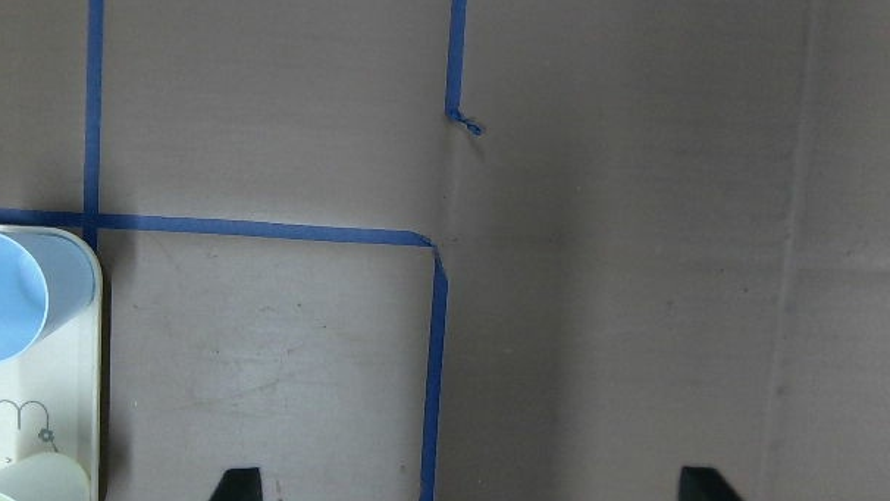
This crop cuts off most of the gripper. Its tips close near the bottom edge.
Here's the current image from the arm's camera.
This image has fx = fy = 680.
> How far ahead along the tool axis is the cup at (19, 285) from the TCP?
The cup at (19, 285) is 30.2 centimeters ahead.
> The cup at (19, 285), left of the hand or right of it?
Should be left.
